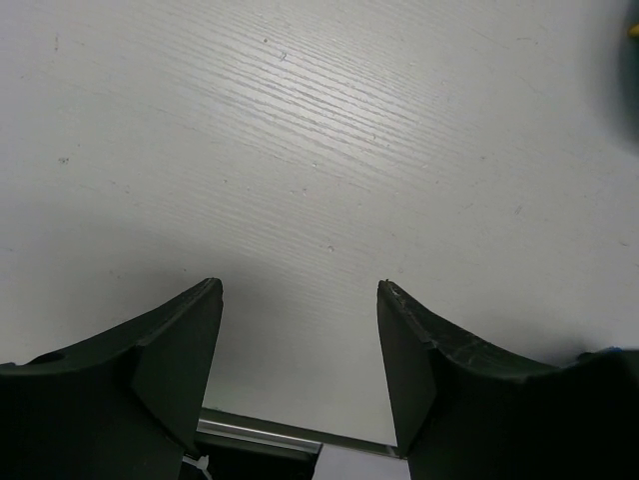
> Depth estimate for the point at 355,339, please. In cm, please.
28.1
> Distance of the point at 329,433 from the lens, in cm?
29.2
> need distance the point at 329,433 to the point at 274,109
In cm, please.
23.3
